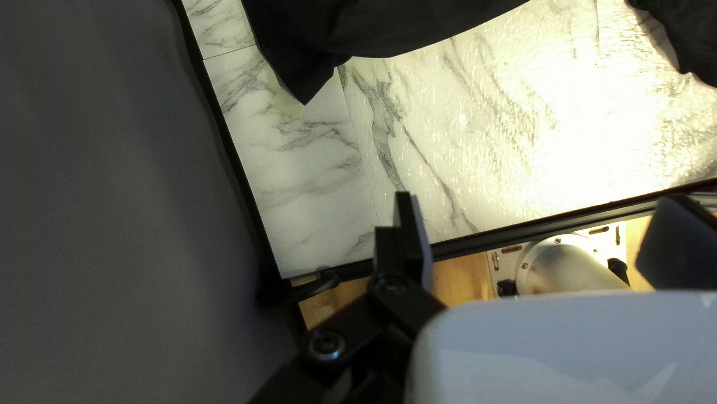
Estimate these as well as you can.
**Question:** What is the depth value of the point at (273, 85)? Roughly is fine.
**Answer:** 50 cm

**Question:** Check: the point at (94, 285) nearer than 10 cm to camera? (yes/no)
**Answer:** No

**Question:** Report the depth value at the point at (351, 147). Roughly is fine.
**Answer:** 53 cm

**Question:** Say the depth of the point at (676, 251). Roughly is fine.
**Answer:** 13 cm

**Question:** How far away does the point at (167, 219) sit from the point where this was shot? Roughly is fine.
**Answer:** 40 cm

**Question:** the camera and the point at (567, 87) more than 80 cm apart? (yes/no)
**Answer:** No

